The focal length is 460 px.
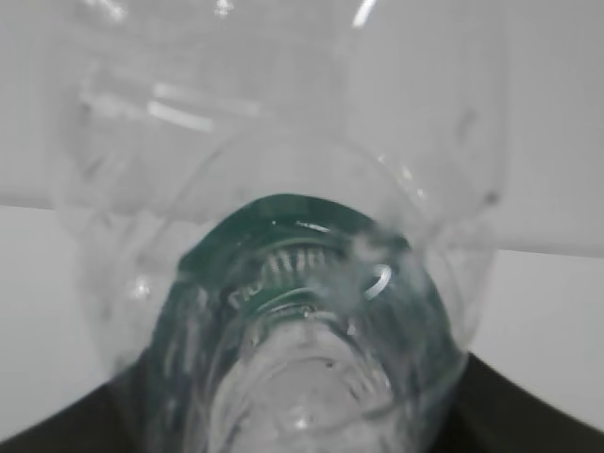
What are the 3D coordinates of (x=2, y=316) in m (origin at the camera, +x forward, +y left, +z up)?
(0.353, 0.228, -0.081)

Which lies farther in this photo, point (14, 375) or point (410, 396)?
point (14, 375)

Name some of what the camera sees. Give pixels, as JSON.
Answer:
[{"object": "Yibao mineral water", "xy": [293, 312]}]

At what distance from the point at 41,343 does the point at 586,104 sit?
0.475m

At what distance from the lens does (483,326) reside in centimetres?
36.9

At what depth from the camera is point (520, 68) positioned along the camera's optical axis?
395 millimetres

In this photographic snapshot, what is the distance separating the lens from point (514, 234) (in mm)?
484

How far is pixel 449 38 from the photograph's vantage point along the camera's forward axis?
386mm

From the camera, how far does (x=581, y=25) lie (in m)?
0.372

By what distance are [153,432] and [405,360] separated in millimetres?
51

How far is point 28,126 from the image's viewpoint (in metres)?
0.463

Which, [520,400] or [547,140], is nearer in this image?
[520,400]

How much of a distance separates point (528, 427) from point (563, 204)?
45.7cm

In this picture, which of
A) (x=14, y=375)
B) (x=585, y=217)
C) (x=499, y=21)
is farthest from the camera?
(x=585, y=217)

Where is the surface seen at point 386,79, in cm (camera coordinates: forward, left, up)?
(41.1, -7.3, 11.5)

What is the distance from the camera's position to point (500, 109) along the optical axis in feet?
1.364

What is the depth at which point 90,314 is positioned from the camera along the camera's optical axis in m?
0.363
